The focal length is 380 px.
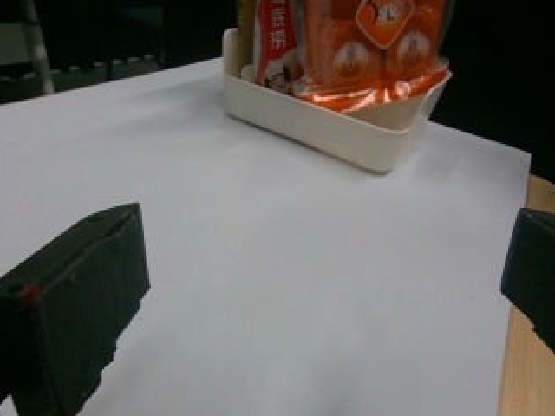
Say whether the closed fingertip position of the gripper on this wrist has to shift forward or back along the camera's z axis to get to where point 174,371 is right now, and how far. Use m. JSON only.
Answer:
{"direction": "forward", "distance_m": 0.076}

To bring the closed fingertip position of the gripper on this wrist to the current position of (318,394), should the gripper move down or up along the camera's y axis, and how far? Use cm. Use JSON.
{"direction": "down", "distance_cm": 8.7}

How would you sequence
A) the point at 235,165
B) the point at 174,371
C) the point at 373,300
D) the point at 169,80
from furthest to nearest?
the point at 169,80 > the point at 235,165 > the point at 373,300 > the point at 174,371

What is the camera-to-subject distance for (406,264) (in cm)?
28.0

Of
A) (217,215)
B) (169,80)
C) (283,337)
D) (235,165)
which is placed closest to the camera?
(283,337)

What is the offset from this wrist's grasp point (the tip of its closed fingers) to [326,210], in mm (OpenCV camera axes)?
(29, -4, 210)

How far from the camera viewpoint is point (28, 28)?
148.6 centimetres

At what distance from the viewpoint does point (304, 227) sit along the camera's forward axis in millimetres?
298

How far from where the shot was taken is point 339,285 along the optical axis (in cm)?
25.2

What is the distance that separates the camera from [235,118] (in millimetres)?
450

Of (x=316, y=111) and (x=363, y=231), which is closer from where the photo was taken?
(x=363, y=231)

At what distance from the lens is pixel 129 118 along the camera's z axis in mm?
412

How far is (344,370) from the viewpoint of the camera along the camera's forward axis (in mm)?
201

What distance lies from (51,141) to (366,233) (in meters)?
0.297

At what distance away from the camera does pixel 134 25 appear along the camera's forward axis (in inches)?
64.06

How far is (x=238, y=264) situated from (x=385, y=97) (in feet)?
0.770

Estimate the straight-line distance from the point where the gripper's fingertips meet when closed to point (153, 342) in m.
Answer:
0.134

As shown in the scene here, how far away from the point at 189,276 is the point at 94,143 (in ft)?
0.651

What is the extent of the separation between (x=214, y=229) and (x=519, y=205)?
312 millimetres

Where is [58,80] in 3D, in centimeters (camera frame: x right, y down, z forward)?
(-119.5, -69.6, 206.7)

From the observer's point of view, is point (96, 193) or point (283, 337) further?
point (96, 193)

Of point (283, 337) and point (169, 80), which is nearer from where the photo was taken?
point (283, 337)

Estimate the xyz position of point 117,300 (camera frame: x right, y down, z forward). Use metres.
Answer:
(-0.032, 0.019, 0.076)

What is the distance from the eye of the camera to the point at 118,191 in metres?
0.303

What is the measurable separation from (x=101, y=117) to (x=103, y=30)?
2204 mm

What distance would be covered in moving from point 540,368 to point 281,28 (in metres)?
0.351

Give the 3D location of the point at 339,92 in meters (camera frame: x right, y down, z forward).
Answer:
(0.062, -0.116, 0.377)
